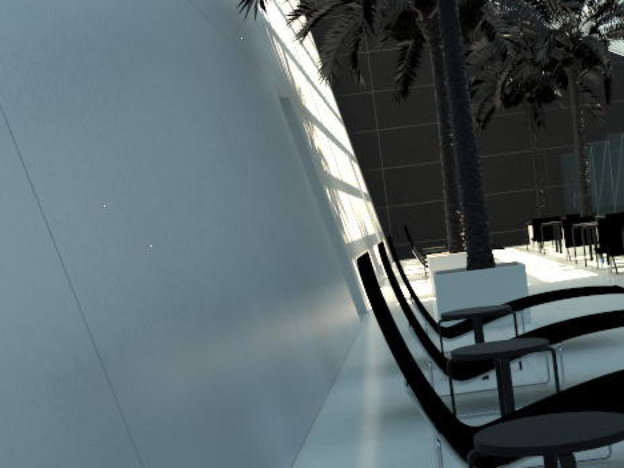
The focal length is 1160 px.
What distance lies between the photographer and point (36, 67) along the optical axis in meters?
4.45

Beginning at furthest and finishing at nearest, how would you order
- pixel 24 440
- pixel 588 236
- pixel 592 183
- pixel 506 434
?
pixel 592 183
pixel 588 236
pixel 506 434
pixel 24 440

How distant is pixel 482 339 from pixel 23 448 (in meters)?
6.10

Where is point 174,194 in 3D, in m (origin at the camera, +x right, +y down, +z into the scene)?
(-0.69, -0.19, 6.07)

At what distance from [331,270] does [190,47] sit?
5264 millimetres

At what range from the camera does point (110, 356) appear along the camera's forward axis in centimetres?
395

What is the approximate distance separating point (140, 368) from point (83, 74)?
4.86ft

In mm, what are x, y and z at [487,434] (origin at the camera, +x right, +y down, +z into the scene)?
(603, 690, 3938)

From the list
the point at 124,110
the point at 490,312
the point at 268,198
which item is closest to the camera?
the point at 124,110

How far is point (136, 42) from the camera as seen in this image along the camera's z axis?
6647 mm

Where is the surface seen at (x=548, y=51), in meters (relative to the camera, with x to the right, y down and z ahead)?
(4.87, -3.75, 23.96)

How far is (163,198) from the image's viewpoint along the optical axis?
5775 mm

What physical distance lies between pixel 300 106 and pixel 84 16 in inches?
528

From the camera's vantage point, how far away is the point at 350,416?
7875 mm

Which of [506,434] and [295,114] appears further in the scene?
[295,114]

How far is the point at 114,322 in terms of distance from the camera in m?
4.16

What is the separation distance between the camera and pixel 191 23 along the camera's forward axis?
9266mm

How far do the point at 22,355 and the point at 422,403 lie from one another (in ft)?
6.22

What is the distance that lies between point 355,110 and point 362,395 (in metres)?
29.4

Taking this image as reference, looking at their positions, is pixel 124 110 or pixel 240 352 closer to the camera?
pixel 124 110

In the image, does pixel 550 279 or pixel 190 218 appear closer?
pixel 190 218

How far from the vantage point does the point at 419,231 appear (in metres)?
37.7

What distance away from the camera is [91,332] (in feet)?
12.7
